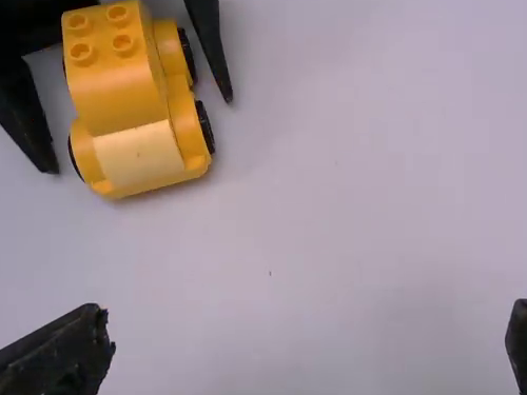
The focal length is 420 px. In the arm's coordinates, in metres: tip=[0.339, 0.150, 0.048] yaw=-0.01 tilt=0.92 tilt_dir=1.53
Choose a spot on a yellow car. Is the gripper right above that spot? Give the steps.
Yellow car: at (117, 101)
Where the gripper would land: (300, 350)
Error right in the image ≈ -0.074 m
Error up in the image ≈ 0.086 m
Image right, in the arm's axes = (cos(yaw), sin(yaw)) = (cos(-0.01), sin(-0.01)) = (1.000, -0.010)
Image up, in the arm's axes = (-sin(yaw), cos(yaw)) = (0.010, 1.000)
Move = error right * image right + error up * image up = -0.074 * (1.000, -0.010) + 0.086 * (0.010, 1.000) = (-0.073, 0.087) m
Goal = tip + move = (0.339, 0.150) + (-0.073, 0.087) = (0.266, 0.237) m
Distance to move = sqrt((-0.073)^2 + 0.087^2) = 0.114 m
Lined up (within 0.02 m)? 0.114 >= 0.02, so no
